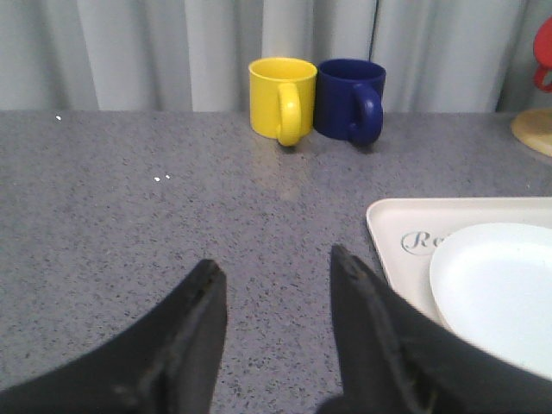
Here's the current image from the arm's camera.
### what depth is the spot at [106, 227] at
40.6 cm

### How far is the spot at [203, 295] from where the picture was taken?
9.4 cm

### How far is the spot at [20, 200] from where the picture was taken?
44.1 cm

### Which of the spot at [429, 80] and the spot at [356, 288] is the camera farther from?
the spot at [429, 80]

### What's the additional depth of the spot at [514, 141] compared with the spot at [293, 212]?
14.1 cm

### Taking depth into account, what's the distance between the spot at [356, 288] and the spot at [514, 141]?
56.5 cm

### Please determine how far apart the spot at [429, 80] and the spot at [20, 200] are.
55.4 cm

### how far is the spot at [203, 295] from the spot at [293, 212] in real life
33.8 cm

